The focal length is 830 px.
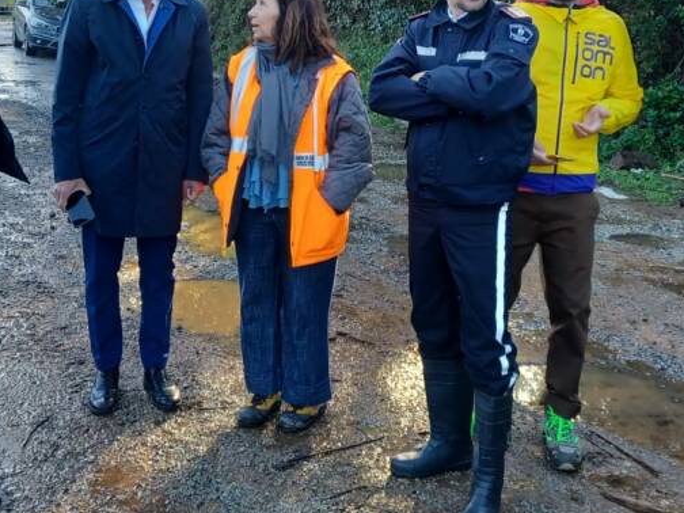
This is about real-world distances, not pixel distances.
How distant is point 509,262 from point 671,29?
7587 mm

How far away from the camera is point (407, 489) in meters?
3.23

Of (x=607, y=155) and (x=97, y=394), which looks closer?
(x=97, y=394)

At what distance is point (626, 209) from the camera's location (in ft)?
24.8

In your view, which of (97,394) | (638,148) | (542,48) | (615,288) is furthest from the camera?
(638,148)

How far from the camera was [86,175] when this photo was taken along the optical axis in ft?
11.5

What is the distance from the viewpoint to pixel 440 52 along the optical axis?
2854mm

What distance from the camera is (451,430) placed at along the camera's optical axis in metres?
3.29

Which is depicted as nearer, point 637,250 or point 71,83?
point 71,83

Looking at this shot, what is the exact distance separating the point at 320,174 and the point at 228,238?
1.57 ft

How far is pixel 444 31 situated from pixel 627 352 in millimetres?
2438

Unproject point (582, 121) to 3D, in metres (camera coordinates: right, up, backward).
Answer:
(0.92, 0.52, -3.13)

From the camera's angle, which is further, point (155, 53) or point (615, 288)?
point (615, 288)

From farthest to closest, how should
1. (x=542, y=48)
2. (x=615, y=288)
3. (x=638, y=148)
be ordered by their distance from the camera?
1. (x=638, y=148)
2. (x=615, y=288)
3. (x=542, y=48)

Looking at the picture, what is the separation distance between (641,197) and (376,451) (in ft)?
17.9

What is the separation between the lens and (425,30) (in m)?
2.91

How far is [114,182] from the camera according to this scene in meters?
3.44

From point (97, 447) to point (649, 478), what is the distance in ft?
7.19

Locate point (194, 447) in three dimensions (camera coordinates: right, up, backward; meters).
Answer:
(-0.59, -0.76, -3.49)

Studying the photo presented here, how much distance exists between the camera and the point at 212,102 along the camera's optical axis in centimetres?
356

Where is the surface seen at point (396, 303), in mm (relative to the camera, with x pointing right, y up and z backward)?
(338, -275, -5137)

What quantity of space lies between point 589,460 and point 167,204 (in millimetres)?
2018

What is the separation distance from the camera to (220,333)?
466 cm
